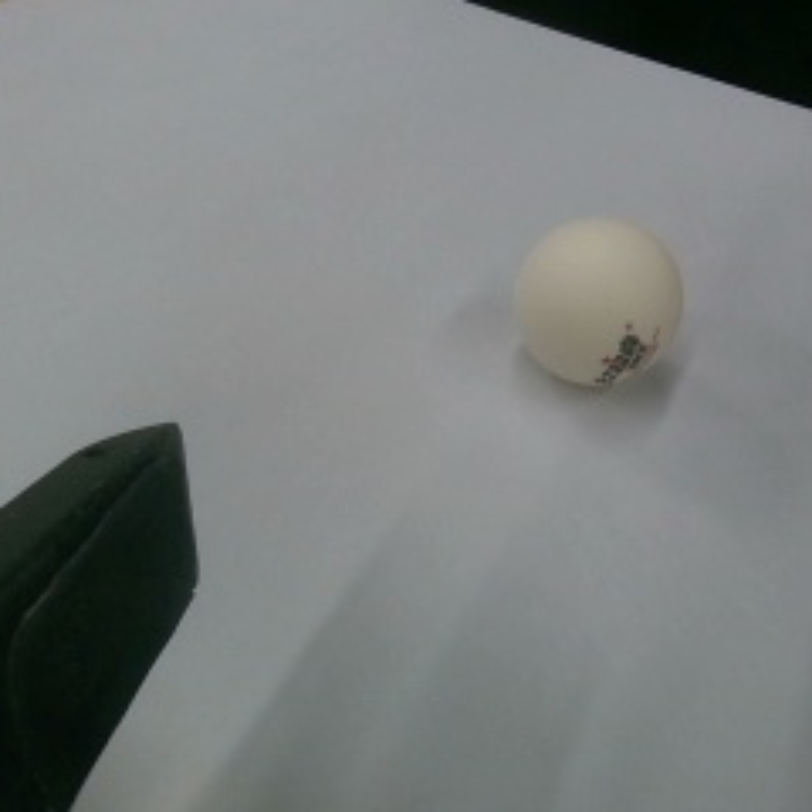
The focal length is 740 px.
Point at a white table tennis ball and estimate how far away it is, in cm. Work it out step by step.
Position in the image: (600, 282)
Edge pixels: (515, 302), (681, 302)
Apparent size = 681 - 515 = 166 px
Actual size ≈ 3.8 cm
Distance from the camera = focal length * actual size / apparent size = 740 * 3.8 / 166 = 16.9 cm
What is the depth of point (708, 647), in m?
0.141
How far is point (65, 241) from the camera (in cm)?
20.4
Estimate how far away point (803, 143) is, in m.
0.295
